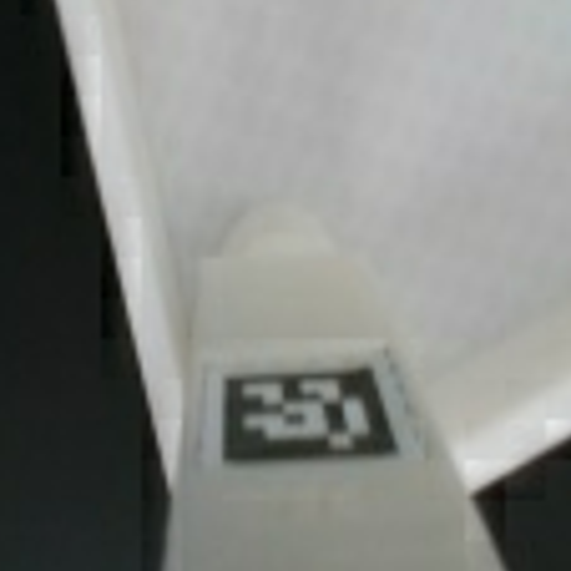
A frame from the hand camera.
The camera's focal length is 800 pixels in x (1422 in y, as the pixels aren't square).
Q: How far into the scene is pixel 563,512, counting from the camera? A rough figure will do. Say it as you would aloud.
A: Eight inches.
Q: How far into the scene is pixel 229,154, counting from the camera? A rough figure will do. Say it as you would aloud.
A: Seven inches.
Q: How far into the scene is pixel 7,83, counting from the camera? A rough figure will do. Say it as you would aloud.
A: Seven inches.
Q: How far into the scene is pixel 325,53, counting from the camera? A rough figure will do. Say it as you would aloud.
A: Seven inches.
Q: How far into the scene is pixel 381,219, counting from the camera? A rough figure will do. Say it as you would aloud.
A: Seven inches.
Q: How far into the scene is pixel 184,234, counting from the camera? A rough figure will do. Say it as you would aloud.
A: Seven inches.
